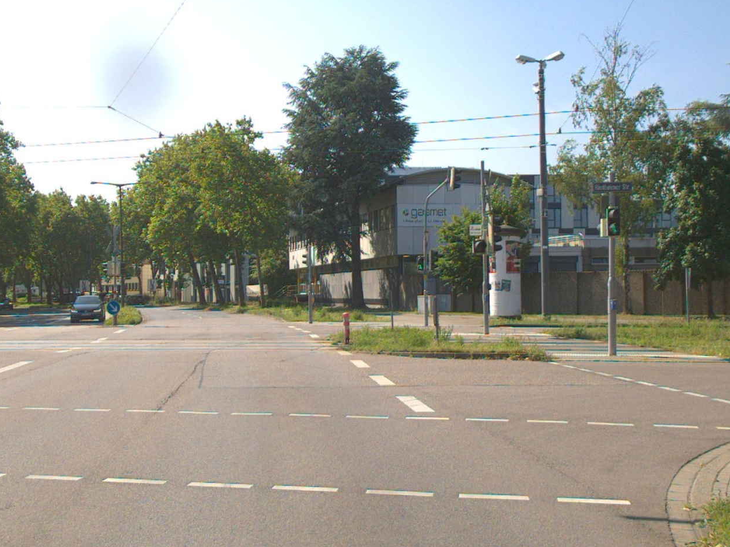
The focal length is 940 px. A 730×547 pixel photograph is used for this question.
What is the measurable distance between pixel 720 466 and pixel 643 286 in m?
44.4

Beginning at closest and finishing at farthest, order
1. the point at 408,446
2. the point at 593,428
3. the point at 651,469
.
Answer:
the point at 651,469 → the point at 408,446 → the point at 593,428

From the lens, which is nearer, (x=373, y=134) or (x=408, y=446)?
(x=408, y=446)

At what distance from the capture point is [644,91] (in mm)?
47745

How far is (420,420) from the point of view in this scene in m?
10.9

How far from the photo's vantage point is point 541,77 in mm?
40131

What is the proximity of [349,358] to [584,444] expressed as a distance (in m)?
10.4

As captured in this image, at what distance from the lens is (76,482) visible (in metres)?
7.19

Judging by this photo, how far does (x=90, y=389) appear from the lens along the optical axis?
14.0 meters

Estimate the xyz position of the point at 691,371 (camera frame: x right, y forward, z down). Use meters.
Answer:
(5.63, 16.68, 1.62)

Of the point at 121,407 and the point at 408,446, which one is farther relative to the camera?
the point at 121,407

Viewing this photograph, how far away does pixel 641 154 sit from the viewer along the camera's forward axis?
47.2m

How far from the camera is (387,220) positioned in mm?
69972

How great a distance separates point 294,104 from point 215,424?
60.5 m

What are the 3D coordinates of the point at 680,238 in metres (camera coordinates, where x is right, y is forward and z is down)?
(15.02, 46.01, -1.58)

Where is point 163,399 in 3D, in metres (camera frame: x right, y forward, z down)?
(-2.77, 12.77, 1.65)

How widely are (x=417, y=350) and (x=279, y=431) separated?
1032 cm

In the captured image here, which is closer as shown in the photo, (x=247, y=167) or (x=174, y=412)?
(x=174, y=412)

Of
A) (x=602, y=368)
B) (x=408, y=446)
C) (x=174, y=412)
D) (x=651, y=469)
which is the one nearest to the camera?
(x=651, y=469)

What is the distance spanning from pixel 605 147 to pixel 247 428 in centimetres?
4217

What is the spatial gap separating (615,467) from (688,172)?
38443mm

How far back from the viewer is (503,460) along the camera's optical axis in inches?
331

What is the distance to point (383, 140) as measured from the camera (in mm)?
65257
